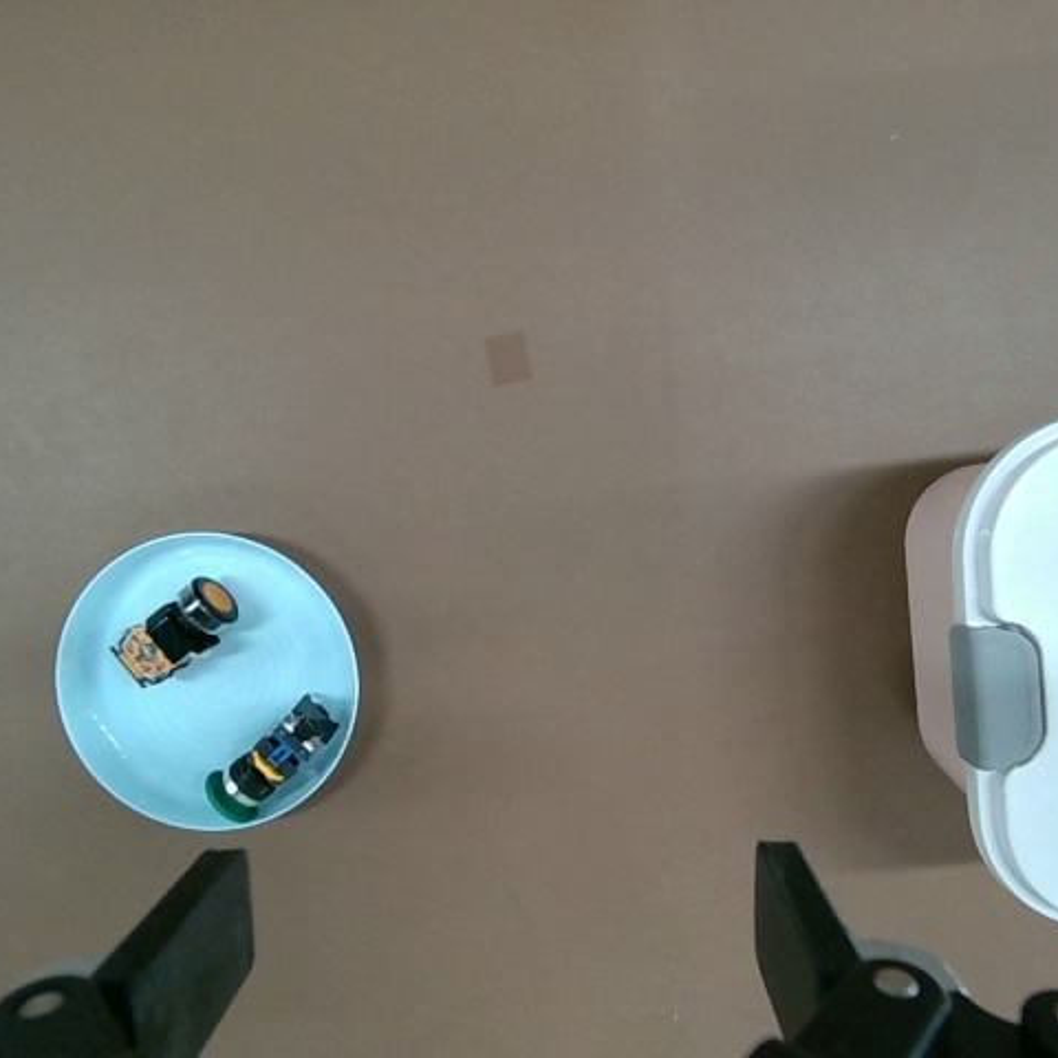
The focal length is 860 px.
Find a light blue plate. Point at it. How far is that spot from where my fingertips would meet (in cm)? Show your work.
Where the fingertips would meet: at (509, 861), depth ~ 16.4 cm
Light blue plate: at (150, 743), depth ~ 53.8 cm
Forward = object depth - fingertip depth = 53.8 - 16.4 = 37.4 cm
Right of the fingertips ~ -25.1 cm
Down from the fingertips ~ 6.8 cm
Straight-line distance = sqrt(forward**2 + right**2 + down**2) = sqrt(37.4**2 + (-25.1)**2 + 6.8**2) = 45.6 cm
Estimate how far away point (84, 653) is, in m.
0.53
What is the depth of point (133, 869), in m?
0.55
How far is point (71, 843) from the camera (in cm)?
54.5
